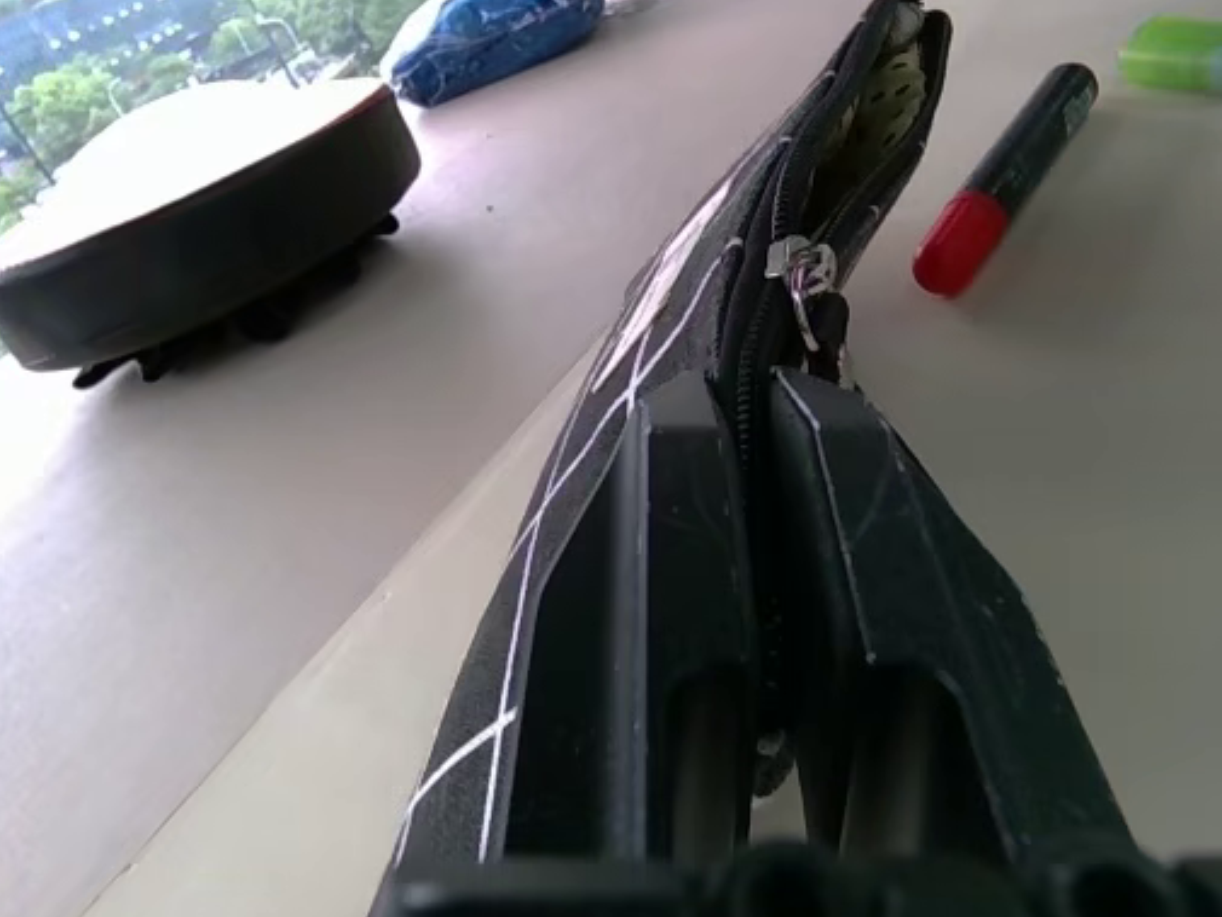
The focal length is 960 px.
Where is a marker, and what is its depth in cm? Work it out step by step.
Pixel: (978, 216)
Edges: (982, 162), (1030, 195)
Size in pixels = √((1030 − 982)² + (195 − 162)²) = 58 px
Physical size ≈ 1.6 cm
Distance = focal length × physical size / size in pixels = 960 × 1.6 / 58 = 26.5 cm
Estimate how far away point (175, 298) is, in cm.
35.2
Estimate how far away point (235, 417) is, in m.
0.35
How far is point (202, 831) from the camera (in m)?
0.19
